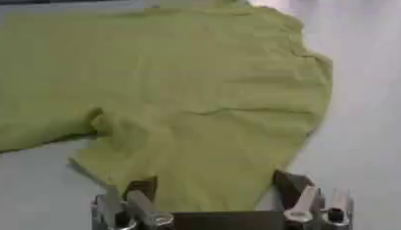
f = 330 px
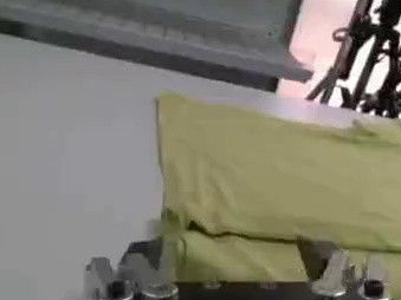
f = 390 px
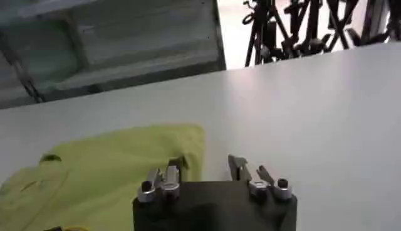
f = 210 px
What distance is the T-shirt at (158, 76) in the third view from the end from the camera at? 13.3 inches
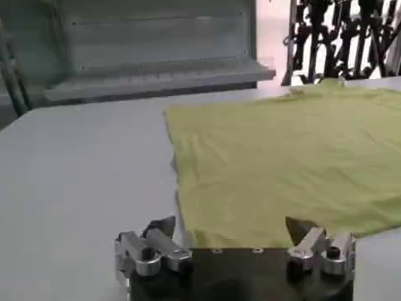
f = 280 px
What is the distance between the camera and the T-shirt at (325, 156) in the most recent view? 14.2 inches
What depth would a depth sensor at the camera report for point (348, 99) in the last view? 22.3 inches
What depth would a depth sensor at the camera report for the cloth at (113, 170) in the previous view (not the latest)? 10.6 inches
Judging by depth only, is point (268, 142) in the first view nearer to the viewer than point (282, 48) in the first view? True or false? true
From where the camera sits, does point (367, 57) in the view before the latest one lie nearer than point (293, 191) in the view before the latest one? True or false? false
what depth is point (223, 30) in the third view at 51.0 inches
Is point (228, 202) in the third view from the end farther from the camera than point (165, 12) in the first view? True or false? false
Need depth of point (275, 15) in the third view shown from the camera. 38.2 inches
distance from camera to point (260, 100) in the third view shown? 14.8 inches
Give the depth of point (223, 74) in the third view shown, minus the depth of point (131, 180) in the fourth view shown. 7.2 inches
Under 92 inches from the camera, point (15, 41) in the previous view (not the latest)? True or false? true
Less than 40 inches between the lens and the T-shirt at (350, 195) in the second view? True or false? true
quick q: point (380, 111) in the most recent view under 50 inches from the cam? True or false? true
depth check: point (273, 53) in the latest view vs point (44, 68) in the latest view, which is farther point (273, 53) in the latest view
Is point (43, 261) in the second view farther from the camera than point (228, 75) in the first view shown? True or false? false
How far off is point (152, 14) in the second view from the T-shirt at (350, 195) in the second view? 40.5 inches
